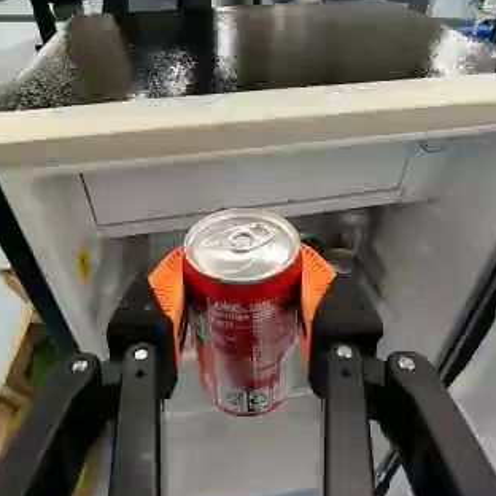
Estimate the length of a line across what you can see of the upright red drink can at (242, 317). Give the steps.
True span ≈ 11.1 cm
Opposite edges: (242, 210), (242, 414)
Span in pixels = 414 - 210 = 204 px
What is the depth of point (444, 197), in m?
0.425
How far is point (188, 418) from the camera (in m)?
0.643
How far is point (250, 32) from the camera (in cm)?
43.8
